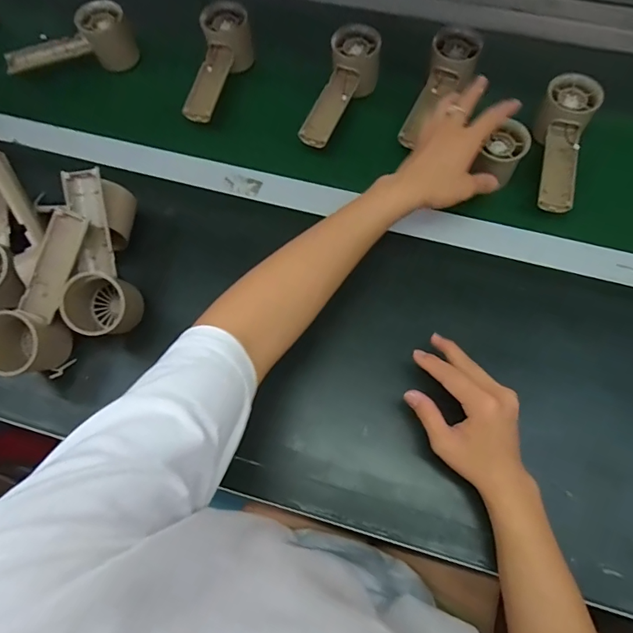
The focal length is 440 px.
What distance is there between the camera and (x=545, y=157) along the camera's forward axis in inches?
18.92

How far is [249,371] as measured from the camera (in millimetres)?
311

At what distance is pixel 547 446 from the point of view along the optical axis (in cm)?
43.8

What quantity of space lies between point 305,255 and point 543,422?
310mm

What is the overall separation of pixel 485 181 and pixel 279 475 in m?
0.357

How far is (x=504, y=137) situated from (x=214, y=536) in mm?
478

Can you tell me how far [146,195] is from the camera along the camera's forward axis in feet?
1.648

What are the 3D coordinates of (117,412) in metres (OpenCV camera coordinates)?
(-0.110, 0.055, 0.246)

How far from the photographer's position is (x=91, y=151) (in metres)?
0.571

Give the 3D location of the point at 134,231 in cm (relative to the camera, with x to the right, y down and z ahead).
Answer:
(-19.9, -9.1, 50.2)

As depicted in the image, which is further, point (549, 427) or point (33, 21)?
point (33, 21)

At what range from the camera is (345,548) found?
47.0 cm

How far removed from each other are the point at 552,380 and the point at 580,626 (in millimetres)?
225

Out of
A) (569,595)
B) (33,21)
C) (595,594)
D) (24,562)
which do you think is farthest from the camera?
(33,21)

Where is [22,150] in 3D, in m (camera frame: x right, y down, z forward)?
(-0.358, -0.201, 0.573)

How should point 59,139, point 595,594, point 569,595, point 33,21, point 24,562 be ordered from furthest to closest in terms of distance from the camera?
point 33,21 → point 59,139 → point 595,594 → point 569,595 → point 24,562

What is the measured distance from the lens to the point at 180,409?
258 millimetres

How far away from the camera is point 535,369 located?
0.450 meters

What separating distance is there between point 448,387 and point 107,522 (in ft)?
0.843

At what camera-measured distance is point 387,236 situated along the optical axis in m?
0.434

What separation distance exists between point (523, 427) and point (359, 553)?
0.757ft

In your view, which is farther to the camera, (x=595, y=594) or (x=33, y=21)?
(x=33, y=21)

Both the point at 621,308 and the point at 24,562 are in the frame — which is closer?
the point at 24,562
